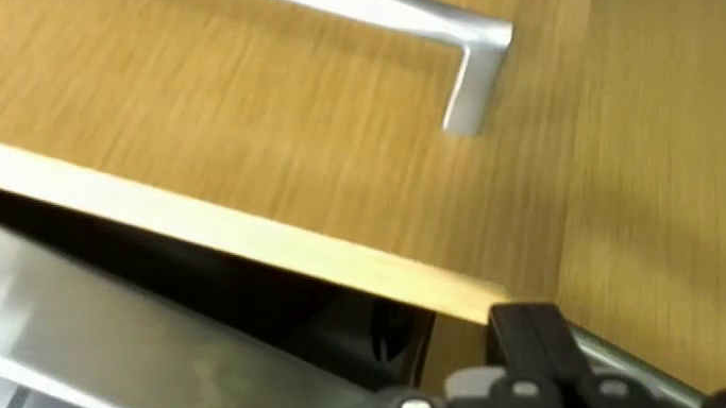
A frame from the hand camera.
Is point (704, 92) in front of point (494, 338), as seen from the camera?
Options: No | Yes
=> No
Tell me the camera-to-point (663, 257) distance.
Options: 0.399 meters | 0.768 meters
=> 0.399 meters
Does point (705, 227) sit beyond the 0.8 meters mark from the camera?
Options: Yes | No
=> No
